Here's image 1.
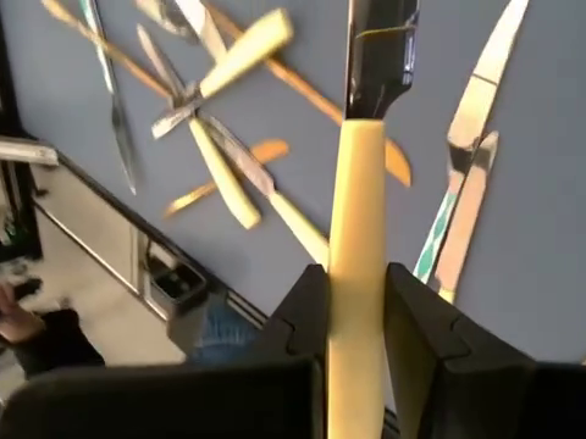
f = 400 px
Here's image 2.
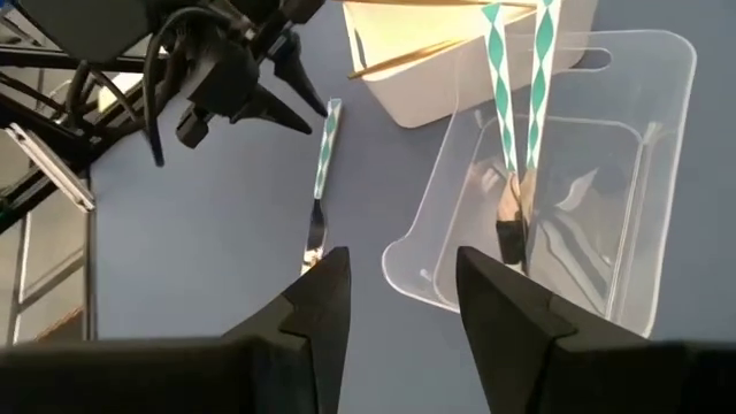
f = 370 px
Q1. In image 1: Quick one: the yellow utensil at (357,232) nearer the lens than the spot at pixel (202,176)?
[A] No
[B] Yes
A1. B

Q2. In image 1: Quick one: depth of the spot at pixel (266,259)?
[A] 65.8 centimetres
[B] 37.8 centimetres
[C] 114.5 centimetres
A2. B

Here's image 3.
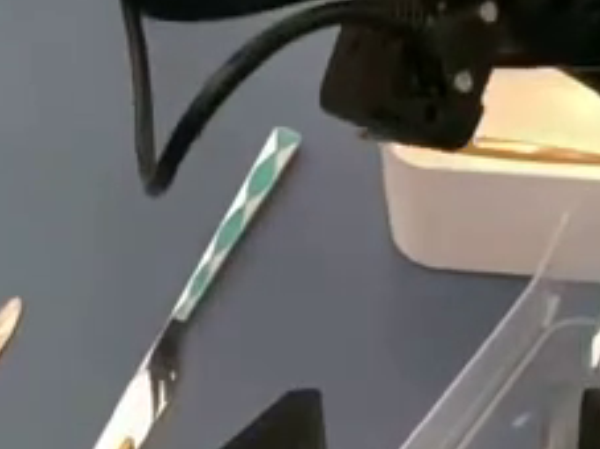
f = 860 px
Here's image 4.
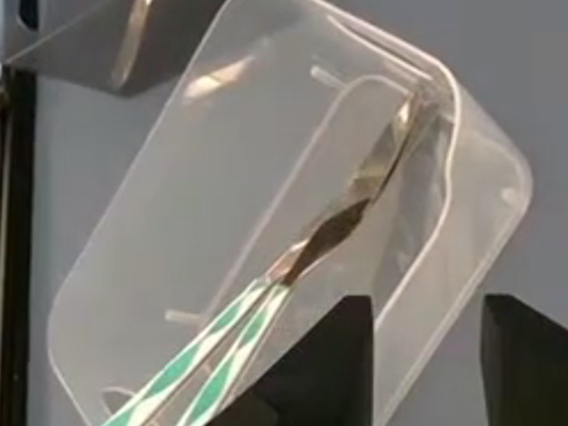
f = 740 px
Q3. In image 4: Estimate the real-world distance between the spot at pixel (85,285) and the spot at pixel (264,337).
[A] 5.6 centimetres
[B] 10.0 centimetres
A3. B

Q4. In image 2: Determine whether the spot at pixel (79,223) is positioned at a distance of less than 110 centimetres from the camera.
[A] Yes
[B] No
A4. A

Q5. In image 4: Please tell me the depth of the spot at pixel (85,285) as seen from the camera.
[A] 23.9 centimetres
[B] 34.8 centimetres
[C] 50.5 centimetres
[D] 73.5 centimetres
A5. B

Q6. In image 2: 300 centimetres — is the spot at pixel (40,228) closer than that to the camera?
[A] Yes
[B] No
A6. A

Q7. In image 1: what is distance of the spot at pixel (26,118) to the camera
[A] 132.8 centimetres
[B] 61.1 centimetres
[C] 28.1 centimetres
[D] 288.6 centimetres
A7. B

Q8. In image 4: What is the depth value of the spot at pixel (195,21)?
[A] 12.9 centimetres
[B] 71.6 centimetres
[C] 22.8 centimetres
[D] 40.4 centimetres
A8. D

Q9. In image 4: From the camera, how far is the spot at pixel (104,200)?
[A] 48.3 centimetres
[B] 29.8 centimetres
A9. A

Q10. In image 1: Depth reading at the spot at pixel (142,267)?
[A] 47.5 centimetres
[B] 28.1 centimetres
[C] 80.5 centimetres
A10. A

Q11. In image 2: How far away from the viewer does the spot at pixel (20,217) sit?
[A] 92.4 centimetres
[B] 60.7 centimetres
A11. B

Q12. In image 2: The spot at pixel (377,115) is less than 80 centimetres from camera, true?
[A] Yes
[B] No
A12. A

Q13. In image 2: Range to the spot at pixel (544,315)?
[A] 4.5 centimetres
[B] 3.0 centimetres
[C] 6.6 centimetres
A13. C

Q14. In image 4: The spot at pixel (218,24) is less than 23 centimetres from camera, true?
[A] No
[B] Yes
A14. A

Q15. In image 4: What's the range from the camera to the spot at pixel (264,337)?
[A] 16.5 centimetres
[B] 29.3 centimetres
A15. B

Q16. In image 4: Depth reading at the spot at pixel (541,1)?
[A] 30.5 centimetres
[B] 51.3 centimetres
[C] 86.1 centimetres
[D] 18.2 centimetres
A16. A

